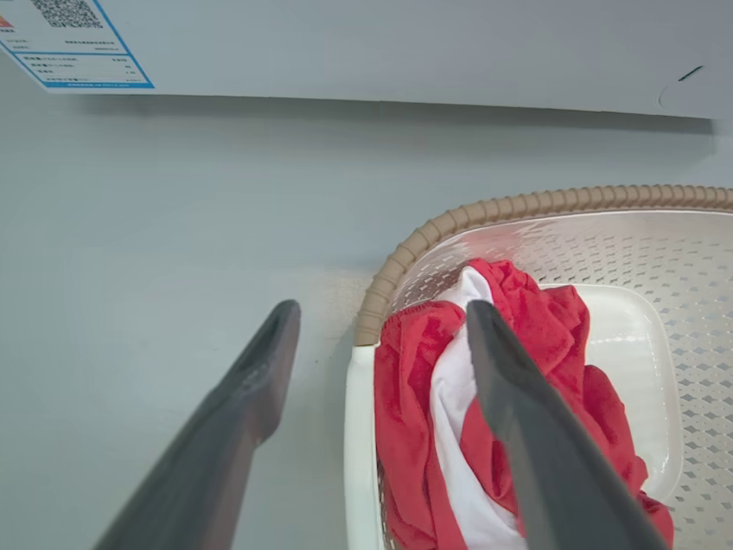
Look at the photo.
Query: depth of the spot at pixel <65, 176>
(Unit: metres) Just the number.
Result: 0.299
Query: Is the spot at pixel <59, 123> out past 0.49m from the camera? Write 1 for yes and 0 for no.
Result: 0
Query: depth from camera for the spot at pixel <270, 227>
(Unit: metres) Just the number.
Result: 0.312
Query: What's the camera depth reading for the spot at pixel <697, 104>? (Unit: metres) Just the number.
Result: 0.312
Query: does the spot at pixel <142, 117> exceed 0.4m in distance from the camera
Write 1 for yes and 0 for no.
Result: 0
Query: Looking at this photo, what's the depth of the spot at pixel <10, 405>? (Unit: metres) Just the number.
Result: 0.269
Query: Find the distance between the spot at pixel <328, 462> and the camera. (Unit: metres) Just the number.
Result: 0.283
